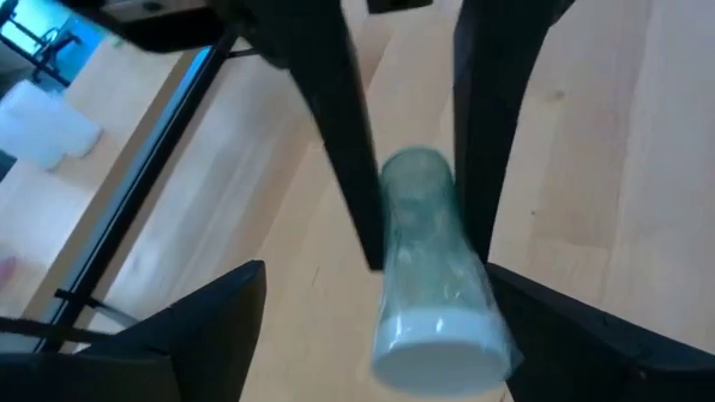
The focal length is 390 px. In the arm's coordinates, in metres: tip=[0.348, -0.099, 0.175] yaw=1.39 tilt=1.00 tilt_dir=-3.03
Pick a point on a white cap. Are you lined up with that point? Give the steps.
White cap: at (442, 347)
Going straight down, the gripper lands at: (468, 392)
Error right in the picture ≈ 0.021 m, ignoring height (the point only appears left of the landing spot because of the viewpoint)
Error up in the picture ≈ -0.025 m, ignoring height (the point only appears above the landing spot because of the viewpoint)
Picture right, in the arm's axes = (cos(yaw), sin(yaw)) = (cos(1.39), sin(1.39)) = (0.180, 0.984)
Picture up, in the arm's axes = (-sin(yaw), cos(yaw)) = (-0.984, 0.180)
Move = error right × picture right + error up × picture up = 0.021 × (0.180, 0.984) + (-0.025) × (-0.984, 0.180) = (0.028, 0.016) m
Goal = tip + move = (0.348, -0.099) + (0.028, 0.016) = (0.376, -0.083) m
Distance to move = √(0.028² + 0.016²) = 0.032 m
Lined up (within 0.02 m)? 0.032 ≥ 0.02, so no
